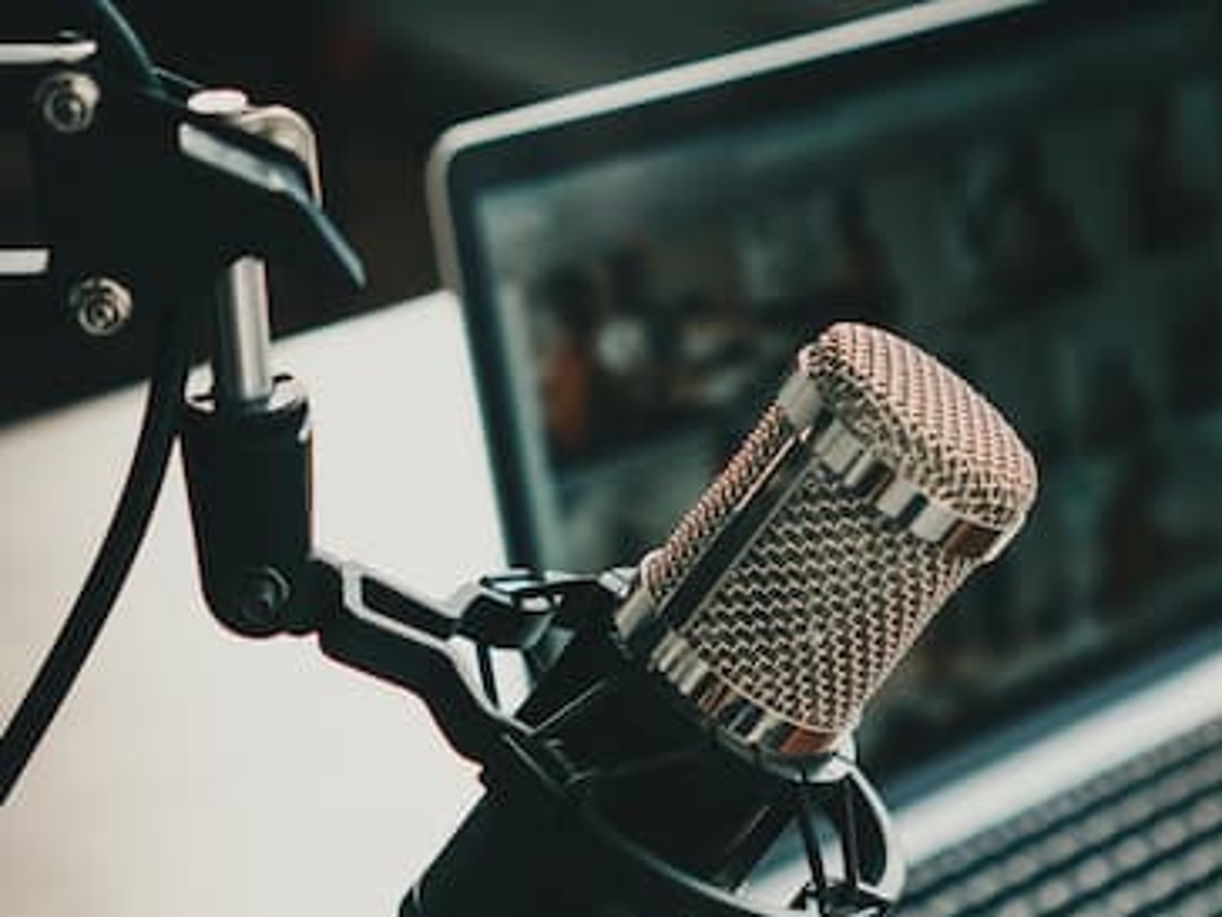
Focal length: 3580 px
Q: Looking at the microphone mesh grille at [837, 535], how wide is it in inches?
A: 2.0 inches
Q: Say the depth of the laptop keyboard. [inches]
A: Looks like 43.2 inches.
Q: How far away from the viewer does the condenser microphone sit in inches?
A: Looks like 28.6 inches.
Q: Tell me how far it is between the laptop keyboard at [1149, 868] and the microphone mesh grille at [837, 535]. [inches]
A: Somewhere around 16.0 inches.
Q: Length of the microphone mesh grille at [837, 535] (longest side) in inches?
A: That's around 3.0 inches.
